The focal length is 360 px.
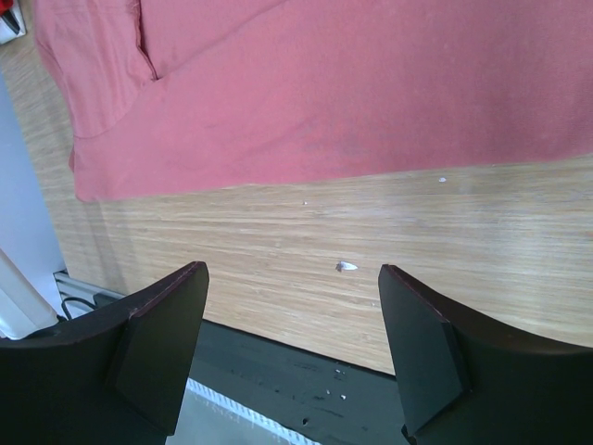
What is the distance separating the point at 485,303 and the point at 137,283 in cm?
47.7

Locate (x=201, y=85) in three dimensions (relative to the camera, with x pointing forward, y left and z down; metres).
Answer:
(0.334, 0.089, -0.126)

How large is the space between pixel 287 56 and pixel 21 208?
2.379 ft

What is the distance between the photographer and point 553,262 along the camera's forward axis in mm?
204

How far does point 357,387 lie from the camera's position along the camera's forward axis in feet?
1.058

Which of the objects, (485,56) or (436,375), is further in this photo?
(485,56)

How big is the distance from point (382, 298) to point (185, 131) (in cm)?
29.4

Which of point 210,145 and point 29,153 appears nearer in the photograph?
point 210,145

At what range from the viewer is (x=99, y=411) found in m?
0.071

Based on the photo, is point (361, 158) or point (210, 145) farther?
point (210, 145)

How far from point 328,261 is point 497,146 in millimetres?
153

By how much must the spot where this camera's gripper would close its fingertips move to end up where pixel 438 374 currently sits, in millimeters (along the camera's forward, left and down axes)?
(-64, -36, 18)

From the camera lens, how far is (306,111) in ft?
0.901

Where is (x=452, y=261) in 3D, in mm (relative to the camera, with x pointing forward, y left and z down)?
(240, -103, 26)

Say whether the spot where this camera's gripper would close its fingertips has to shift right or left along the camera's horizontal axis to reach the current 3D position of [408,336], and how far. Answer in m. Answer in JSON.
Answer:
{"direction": "right", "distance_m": 0.036}

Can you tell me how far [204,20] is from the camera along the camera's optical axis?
12.21 inches

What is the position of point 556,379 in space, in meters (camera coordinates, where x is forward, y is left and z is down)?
(0.050, -0.036, 0.022)

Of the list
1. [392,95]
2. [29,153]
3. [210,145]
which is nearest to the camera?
[392,95]

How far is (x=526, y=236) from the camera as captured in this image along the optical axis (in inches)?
8.20

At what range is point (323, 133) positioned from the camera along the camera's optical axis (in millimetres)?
270

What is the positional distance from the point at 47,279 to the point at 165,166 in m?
0.575

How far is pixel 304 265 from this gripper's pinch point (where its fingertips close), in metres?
0.174

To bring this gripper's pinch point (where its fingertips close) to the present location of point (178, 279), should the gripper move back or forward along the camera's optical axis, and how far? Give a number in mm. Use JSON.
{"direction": "back", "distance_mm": 35}

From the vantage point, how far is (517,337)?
0.070 m

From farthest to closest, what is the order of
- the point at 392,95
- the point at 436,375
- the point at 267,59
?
the point at 267,59 → the point at 392,95 → the point at 436,375

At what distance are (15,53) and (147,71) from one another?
0.378 m

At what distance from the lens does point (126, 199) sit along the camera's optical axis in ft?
1.606
